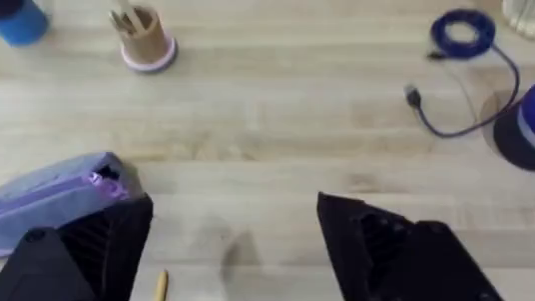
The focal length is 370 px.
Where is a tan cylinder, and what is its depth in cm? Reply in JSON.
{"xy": [144, 43], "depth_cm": 49.0}
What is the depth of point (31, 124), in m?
0.530
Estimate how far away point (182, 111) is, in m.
0.519
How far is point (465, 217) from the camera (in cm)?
44.9
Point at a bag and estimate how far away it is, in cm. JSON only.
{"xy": [66, 190], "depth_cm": 40.0}
